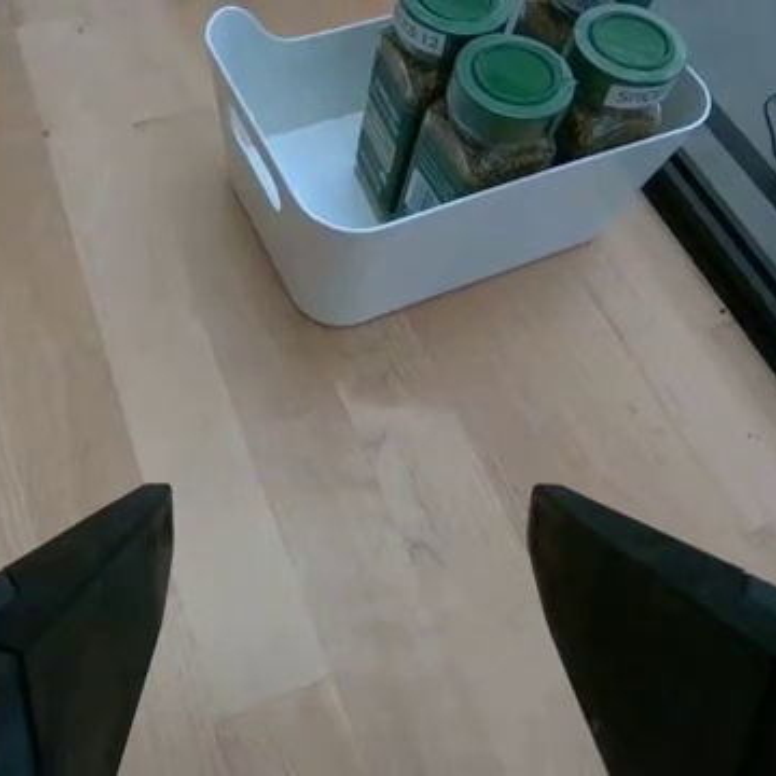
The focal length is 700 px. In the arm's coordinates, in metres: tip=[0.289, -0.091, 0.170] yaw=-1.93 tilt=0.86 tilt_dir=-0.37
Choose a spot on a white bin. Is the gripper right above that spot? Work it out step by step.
White bin: pixel (361, 268)
Going straight down, the gripper lands at: (308, 663)
Offset right in the image ≈ 0.020 m
Offset up in the image ≈ 0.141 m
Image right, in the arm's axes = (cos(yaw), sin(yaw)) = (cos(-1.93), sin(-1.93)) = (-0.352, -0.936)
Image up, in the arm's axes = (-sin(yaw), cos(yaw)) = (0.936, -0.352)
Move = offset right × image right + offset up × image up = 0.020 × (-0.352, -0.936) + 0.141 × (0.936, -0.352) = (0.125, -0.068) m
Goal = tip + move = (0.289, -0.091) + (0.125, -0.068) = (0.414, -0.159) m
Distance to move = √(0.125² + (-0.068)²) = 0.142 m
Lined up (within 0.02 m)? 0.142 ≥ 0.02, so no
